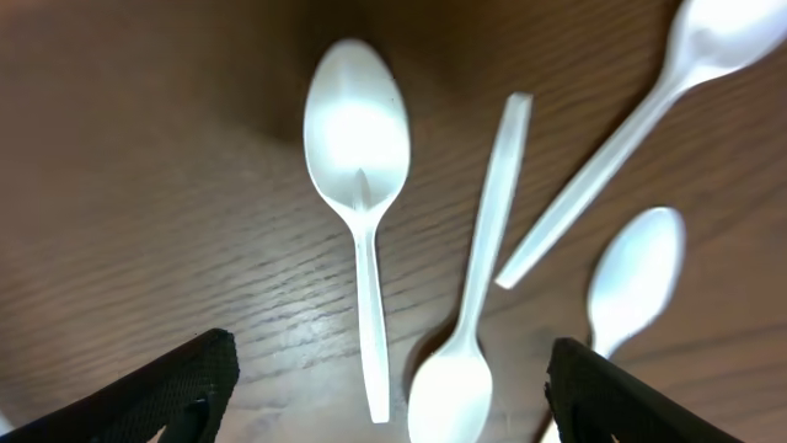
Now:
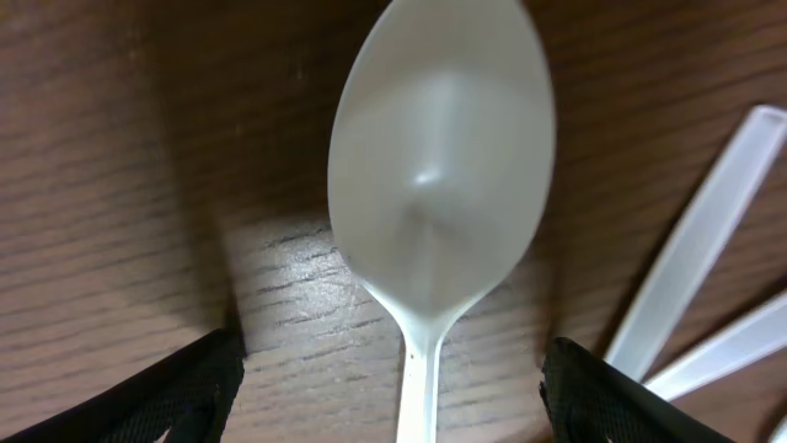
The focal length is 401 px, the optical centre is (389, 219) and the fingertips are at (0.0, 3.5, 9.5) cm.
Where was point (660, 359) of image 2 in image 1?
[504, 253]
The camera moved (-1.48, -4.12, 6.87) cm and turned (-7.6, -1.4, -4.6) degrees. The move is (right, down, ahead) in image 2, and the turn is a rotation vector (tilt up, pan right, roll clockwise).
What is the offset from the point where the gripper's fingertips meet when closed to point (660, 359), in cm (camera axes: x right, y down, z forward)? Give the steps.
In image 1: (504, 253)
Lens distortion: small
Without the rotation = (504, 253) rotated by (7.6, 1.4, 4.6) degrees = (513, 209)
Parallax in y = 209 − 359 = -150 px
Pixels from centre = 209 − 219 = -10 px
Depth = (focal length × move down − pixels from centre × move ahead) ÷ parallax = (401 × (-4.12) − (-10) × 6.87) ÷ (-150) = (-1652.12 − (-68.7)) ÷ (-150) = -1583.42 ÷ (-150) = 10.6 cm
Right of the camera = (x − centre x) × depth ÷ focal length = (660 − 389) × 10.6 ÷ 401 = 7.2 cm
Down from the camera = (y − centre y) × depth ÷ focal length = (359 − 219) × 10.6 ÷ 401 = 3.7 cm
From the fingertips = (right, down, depth) − fingertips = (7.2, 3.7, 10.6) − (0.0, 3.5, 9.5) = (7.2, 0.2, 1.1) cm
Between the fingers? no
